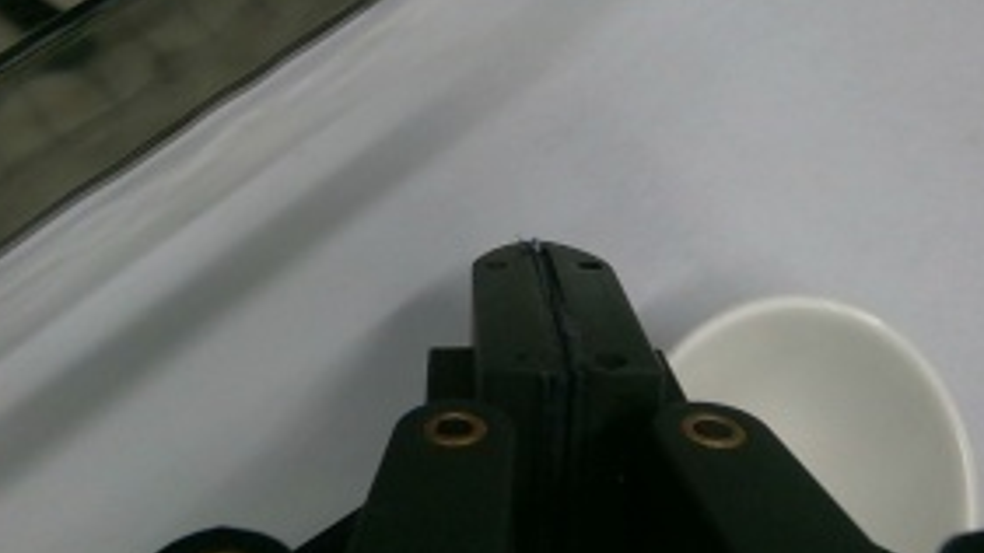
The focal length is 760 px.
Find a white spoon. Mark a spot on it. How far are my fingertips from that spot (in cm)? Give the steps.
Where the fingertips would meet: pixel (534, 309), depth ≈ 11.4 cm
White spoon: pixel (852, 404), depth ≈ 9.6 cm
Forward = object depth - fingertip depth = 9.6 - 11.4 = -1.8 cm
Right of the fingertips ≈ 3.9 cm
Down from the fingertips ≈ 1.1 cm
Distance = √(forward² + right² + down²) = √((-1.8)² + 3.9² + 1.1²) = 4.4 cm
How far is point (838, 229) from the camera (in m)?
0.122
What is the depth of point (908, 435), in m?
0.094
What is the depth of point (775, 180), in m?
0.125
